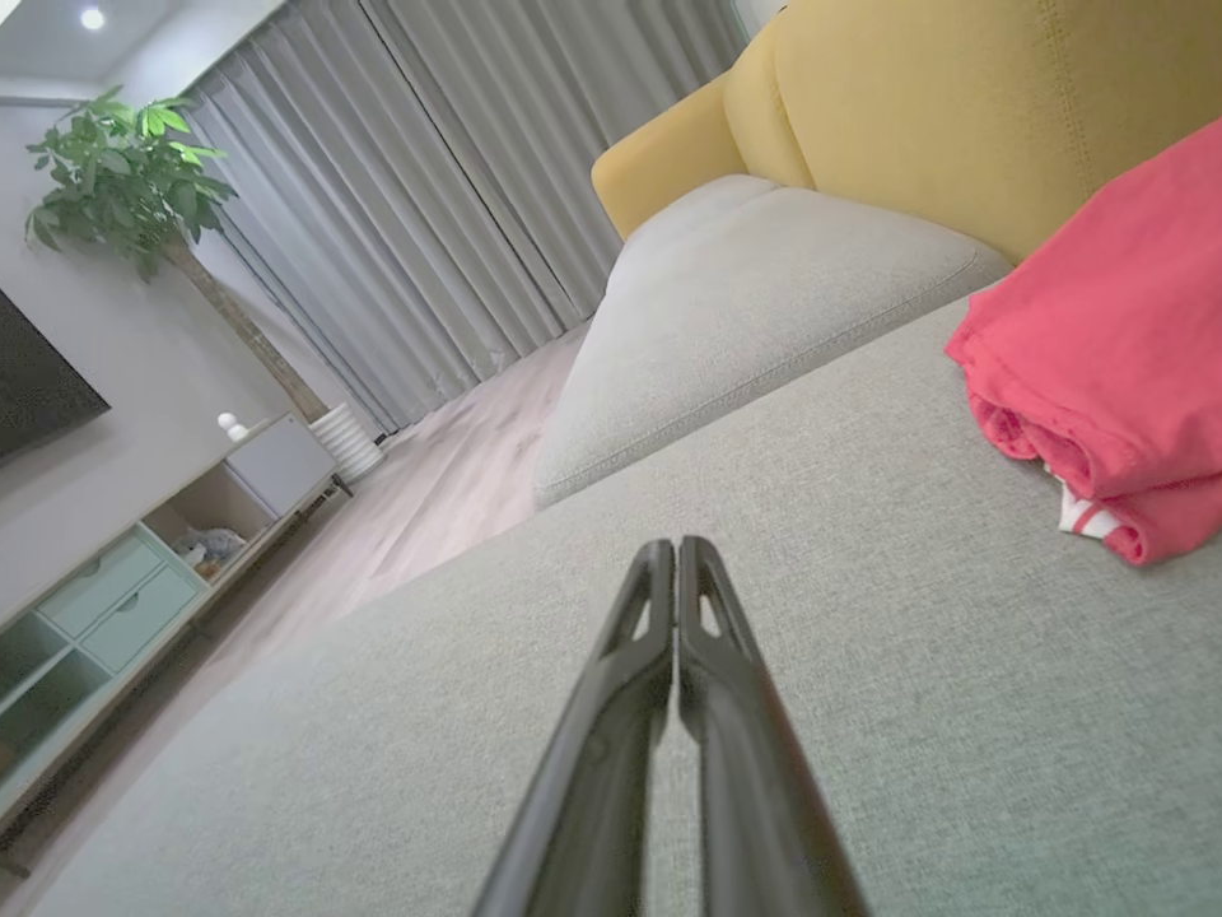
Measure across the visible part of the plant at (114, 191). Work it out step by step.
True size ≈ 73.3 cm
Endpoints: (41, 244), (184, 142)
Size in pixels = √((184 - 41)² + (244 - 142)²) = 176 px
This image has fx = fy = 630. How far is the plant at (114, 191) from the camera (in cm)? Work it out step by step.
Distance from the camera = focal length × true size / size in pixels = 630 × 73.3 / 176 = 262.4 cm
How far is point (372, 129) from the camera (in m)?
3.231
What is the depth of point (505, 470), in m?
2.044
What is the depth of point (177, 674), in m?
2.138
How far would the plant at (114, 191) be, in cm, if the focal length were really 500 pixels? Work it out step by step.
Distance from the camera = focal length × true size / size in pixels = 500 × 73.3 / 176 = 208.2 cm
